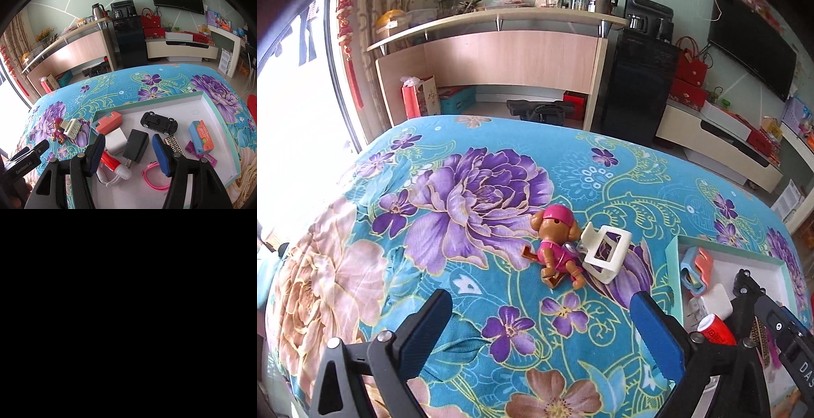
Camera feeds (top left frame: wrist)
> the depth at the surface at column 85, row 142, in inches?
~8.6 inches
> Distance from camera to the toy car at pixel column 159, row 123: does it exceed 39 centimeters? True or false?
False
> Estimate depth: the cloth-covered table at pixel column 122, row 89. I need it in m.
~0.303 meters
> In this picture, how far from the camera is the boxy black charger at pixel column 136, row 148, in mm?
~147 millimeters
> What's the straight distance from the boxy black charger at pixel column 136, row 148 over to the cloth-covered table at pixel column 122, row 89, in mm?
~201 millimeters
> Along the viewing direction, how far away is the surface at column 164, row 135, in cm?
~18.7 centimeters
